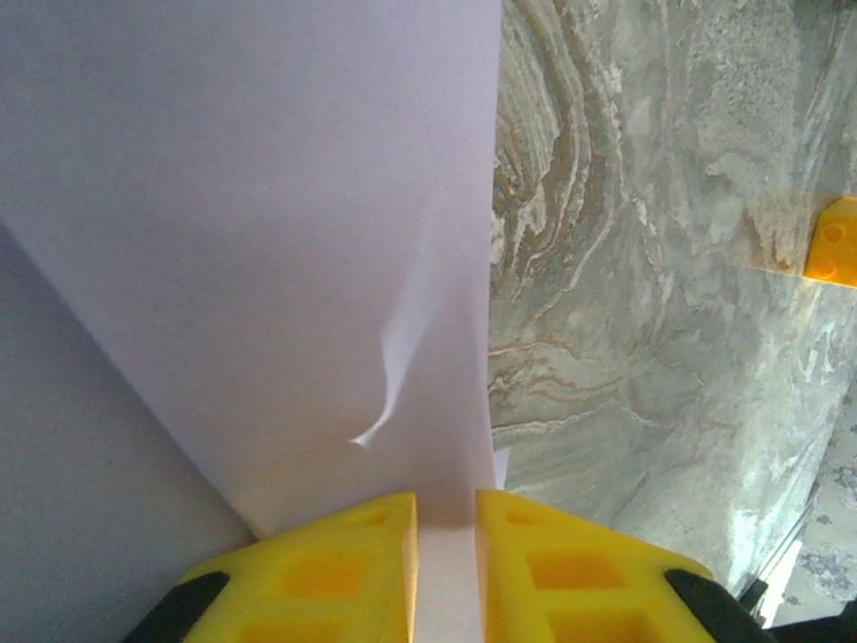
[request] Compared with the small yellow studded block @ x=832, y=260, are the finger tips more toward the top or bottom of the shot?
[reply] Bottom.
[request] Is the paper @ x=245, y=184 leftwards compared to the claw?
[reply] Yes.
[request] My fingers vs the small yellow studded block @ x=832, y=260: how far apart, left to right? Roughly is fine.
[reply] 178mm to the right.
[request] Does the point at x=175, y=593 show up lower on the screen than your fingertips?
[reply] Yes.
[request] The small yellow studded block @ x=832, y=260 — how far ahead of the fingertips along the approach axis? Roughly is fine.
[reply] Roughly 159mm.
